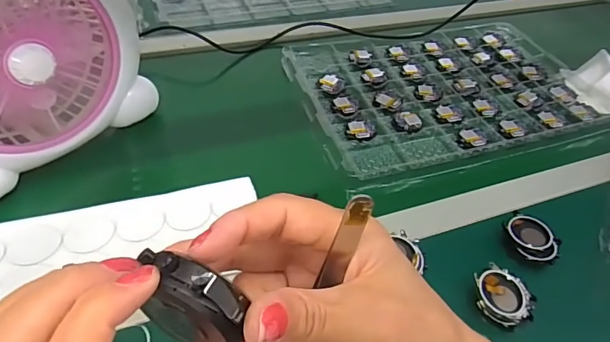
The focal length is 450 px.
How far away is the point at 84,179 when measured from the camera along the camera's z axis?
1.940ft

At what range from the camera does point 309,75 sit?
676 mm

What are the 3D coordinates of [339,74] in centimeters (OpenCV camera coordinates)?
(5.5, -14.9, 68.8)

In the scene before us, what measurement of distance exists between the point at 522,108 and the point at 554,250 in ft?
0.89

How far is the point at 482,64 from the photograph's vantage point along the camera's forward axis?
717mm

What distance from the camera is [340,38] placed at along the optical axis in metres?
0.76

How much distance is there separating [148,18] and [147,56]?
12.4 cm

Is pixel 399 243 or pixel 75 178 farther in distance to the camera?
pixel 75 178

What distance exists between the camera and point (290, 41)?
2.445 feet

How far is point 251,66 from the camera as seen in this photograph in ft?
2.37

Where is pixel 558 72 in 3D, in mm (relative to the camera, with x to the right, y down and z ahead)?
(422, -163, 703)

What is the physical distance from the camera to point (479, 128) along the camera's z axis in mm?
598

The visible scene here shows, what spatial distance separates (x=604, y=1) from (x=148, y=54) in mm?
901

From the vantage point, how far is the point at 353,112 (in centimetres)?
62.0

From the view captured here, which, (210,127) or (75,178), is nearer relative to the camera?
(75,178)

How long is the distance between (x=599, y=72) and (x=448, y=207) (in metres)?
0.39

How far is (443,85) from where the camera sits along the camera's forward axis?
0.67 m

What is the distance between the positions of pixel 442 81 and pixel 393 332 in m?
0.58

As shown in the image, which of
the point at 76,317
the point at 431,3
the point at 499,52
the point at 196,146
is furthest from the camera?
the point at 431,3

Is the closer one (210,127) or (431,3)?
(210,127)

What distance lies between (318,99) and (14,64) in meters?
0.34

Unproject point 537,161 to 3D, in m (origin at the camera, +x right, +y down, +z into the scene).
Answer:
(0.307, -0.012, 0.564)

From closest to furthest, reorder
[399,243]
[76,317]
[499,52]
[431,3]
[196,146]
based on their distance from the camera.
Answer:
[76,317]
[399,243]
[196,146]
[499,52]
[431,3]
